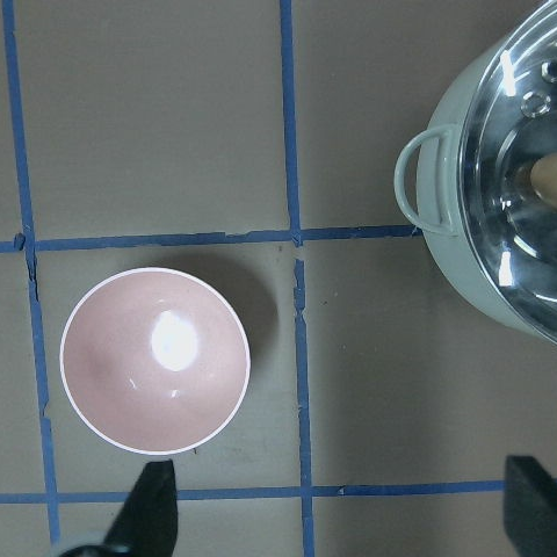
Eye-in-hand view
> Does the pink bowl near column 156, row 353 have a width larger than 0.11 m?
yes
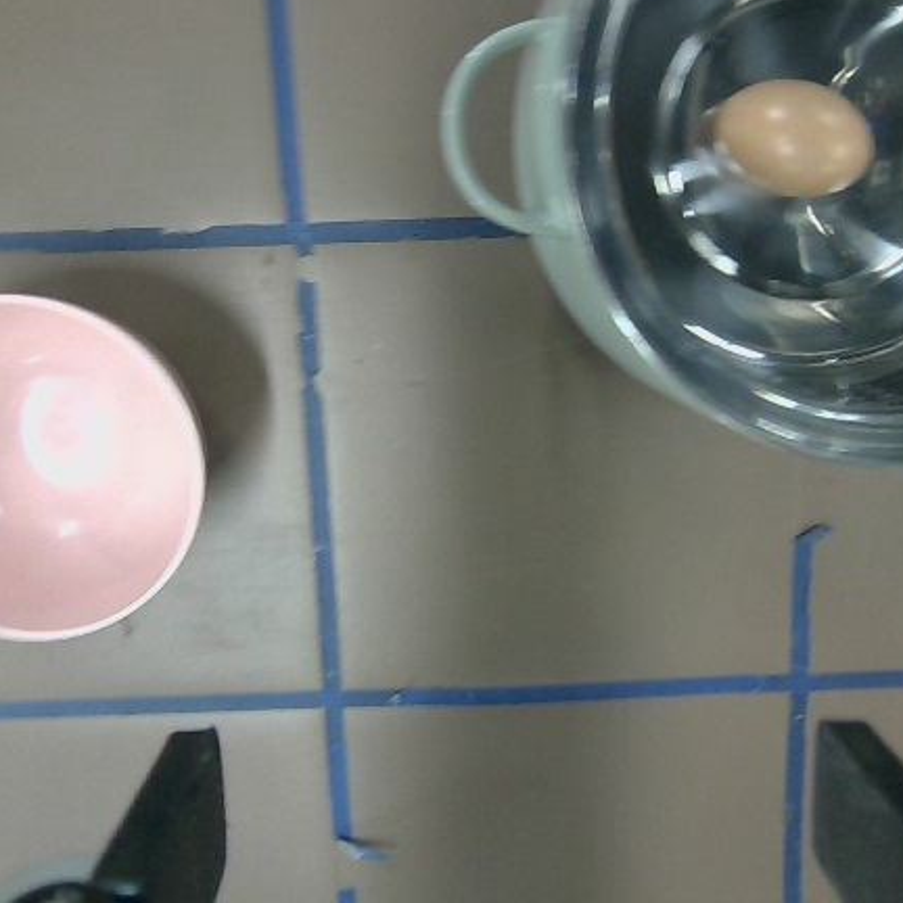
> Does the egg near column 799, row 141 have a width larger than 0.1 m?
no
